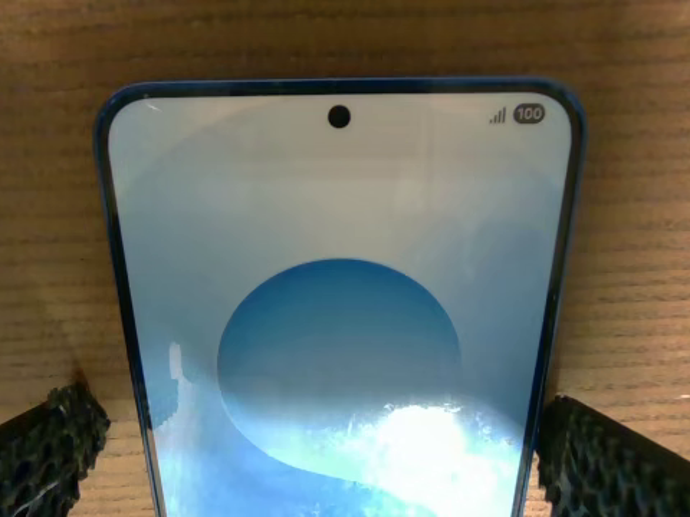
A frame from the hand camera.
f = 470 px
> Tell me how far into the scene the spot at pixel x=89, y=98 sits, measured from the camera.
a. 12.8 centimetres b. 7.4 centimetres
b
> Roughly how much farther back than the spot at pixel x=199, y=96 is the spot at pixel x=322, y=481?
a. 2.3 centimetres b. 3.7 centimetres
a
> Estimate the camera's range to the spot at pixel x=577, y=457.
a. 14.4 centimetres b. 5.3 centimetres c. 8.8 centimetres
c
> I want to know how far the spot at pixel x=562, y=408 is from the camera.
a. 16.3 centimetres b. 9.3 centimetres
b
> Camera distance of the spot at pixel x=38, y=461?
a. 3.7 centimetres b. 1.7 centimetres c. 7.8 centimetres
c
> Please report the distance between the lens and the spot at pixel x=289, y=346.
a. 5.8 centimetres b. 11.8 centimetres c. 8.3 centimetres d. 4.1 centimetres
c
